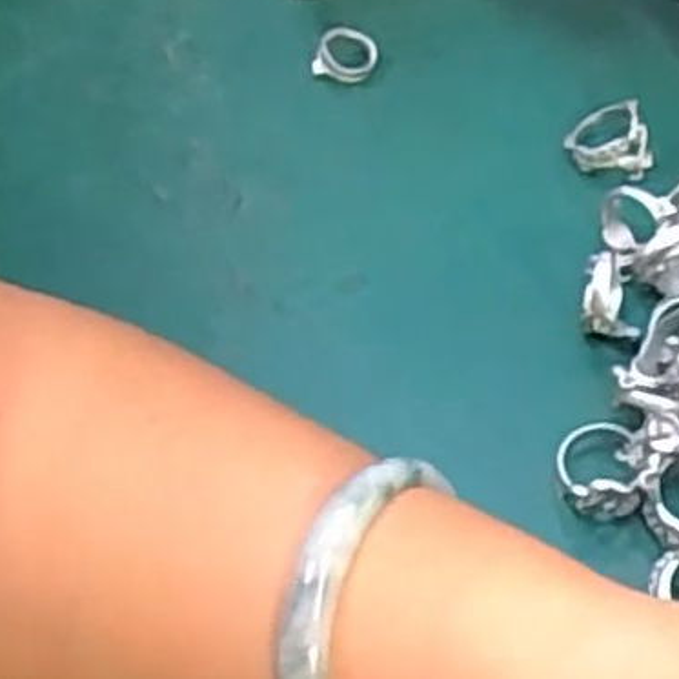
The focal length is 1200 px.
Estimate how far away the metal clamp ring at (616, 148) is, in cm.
40.8
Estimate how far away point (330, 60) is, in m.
0.439
